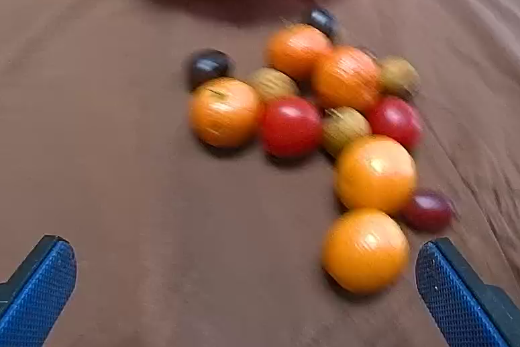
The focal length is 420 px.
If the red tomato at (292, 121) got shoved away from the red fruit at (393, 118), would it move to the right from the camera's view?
No.
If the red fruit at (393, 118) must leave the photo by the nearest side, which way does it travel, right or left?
Right.
